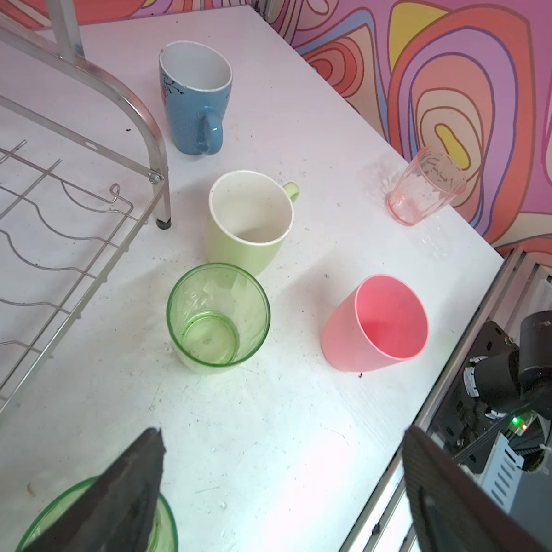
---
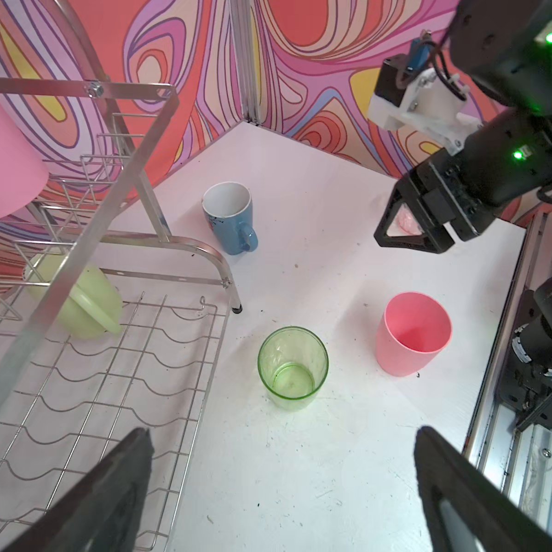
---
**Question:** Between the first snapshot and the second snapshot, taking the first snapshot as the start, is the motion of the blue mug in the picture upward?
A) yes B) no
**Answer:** B) no

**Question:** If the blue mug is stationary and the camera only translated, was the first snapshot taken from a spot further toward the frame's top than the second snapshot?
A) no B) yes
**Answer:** A) no

